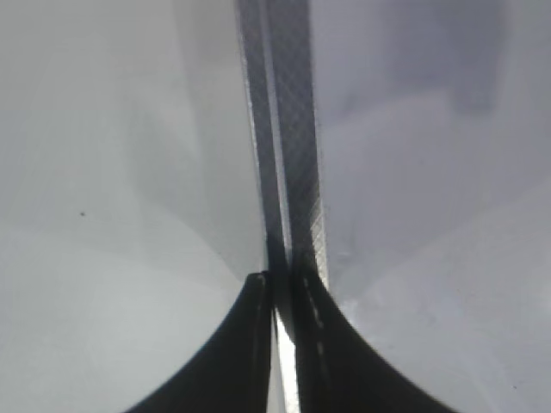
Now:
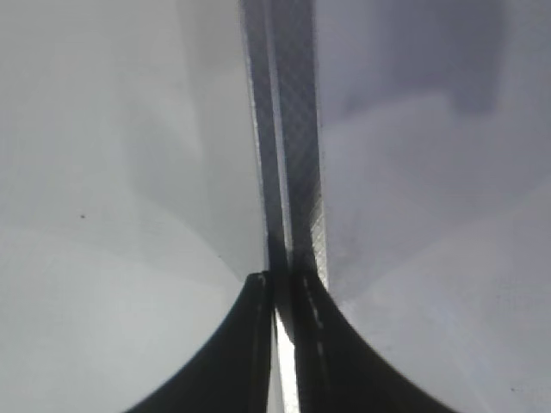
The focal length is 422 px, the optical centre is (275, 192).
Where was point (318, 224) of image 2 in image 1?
[317, 223]
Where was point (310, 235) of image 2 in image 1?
[309, 234]
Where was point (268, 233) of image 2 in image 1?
[267, 233]
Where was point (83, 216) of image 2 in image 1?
[82, 214]
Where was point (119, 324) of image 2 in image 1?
[119, 323]
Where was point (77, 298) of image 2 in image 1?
[77, 297]
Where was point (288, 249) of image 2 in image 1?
[288, 249]
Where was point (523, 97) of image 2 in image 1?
[522, 96]
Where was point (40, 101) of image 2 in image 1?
[39, 101]
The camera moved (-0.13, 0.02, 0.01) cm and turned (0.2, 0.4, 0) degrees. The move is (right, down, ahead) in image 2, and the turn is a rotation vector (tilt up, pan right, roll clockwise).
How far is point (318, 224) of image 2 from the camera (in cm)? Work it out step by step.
In image 1: (317, 223)
Lens distortion: small
With the camera's turn undone = (317, 223) rotated by (-0.2, -0.4, 0) degrees = (314, 224)
Shift in x = 314 - 318 = -4 px, too small to triangulate
Estimated depth ≈ 11.3 cm
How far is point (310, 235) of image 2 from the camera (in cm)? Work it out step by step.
In image 1: (309, 234)
Lens distortion: small
With the camera's turn undone = (309, 234) rotated by (-0.2, -0.4, 0) degrees = (306, 235)
Shift in x = 306 - 310 = -4 px, too small to triangulate
Estimated depth ≈ 11.4 cm
